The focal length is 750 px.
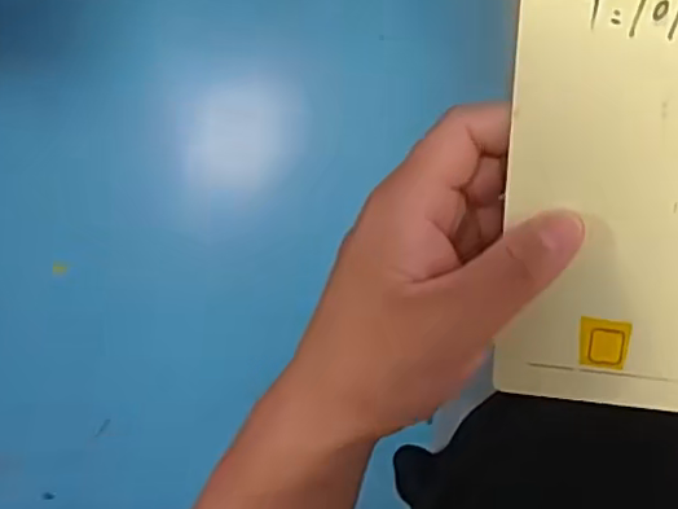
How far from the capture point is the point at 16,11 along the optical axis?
1.842 meters

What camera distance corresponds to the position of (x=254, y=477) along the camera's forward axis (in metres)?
0.280

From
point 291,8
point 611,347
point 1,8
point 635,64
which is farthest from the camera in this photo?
point 1,8

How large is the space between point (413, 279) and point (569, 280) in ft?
0.208

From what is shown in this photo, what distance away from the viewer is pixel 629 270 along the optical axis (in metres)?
0.257

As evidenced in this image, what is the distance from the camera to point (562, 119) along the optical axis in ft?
0.786

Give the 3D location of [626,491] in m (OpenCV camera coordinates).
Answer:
(0.156, 0.130, 0.392)

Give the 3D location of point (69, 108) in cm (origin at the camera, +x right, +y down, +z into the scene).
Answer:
(-62.1, -36.4, 205.6)

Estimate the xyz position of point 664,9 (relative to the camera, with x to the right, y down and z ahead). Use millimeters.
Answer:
(100, -76, 213)

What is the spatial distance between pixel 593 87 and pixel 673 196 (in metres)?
0.048

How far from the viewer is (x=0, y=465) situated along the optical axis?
2.069m

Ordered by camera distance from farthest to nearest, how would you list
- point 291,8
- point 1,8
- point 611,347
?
point 1,8 → point 291,8 → point 611,347

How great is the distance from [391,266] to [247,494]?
0.096m

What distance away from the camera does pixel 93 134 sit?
205.3 cm

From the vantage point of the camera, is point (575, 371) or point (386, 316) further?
point (575, 371)

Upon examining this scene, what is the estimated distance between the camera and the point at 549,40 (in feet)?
0.751

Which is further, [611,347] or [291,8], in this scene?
[291,8]

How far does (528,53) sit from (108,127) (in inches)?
73.92

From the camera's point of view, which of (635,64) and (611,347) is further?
(611,347)

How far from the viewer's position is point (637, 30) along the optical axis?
0.717 feet

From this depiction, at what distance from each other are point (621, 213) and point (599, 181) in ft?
0.046

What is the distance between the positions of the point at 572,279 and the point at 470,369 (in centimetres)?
5.2

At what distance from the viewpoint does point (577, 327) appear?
0.275 metres
